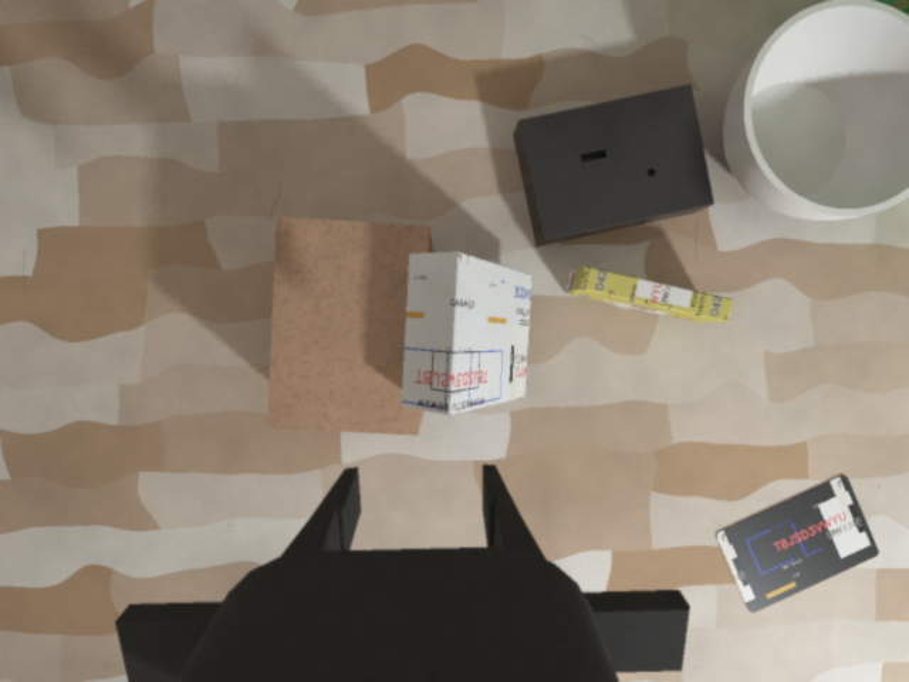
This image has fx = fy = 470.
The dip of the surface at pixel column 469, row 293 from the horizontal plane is 57°.
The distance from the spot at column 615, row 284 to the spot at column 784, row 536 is 18.8cm.
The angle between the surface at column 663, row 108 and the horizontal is 0°.
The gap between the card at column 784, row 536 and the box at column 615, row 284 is 11.9cm.
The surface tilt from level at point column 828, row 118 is 0°.
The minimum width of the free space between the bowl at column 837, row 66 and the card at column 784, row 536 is 15.1cm.
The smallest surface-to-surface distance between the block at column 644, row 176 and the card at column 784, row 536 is 17.8cm.
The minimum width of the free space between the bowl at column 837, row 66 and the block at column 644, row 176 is 1.0cm.
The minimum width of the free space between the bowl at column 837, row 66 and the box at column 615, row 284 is 5.1cm.
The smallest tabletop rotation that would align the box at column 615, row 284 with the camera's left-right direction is 12°.
